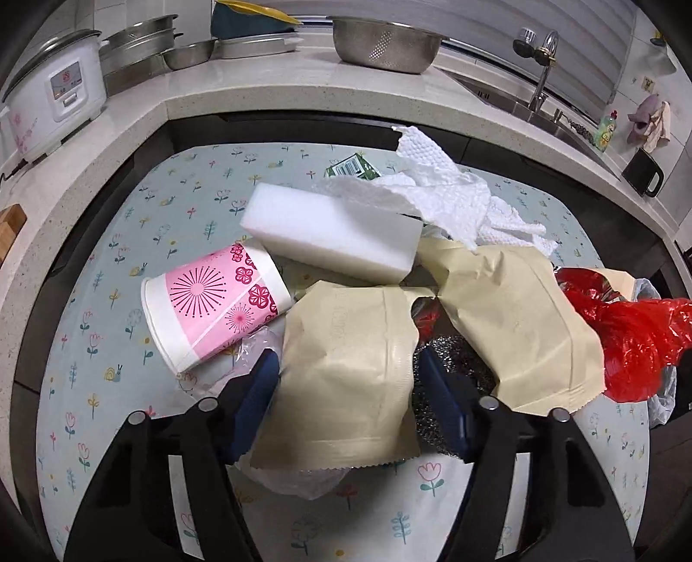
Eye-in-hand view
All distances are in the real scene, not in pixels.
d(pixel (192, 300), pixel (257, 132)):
13 in
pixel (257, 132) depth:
13 in
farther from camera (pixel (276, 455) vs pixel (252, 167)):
pixel (252, 167)
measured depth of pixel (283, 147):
12 in
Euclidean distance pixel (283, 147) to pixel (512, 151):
15 in
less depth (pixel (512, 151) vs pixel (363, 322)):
pixel (363, 322)
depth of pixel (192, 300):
5 in
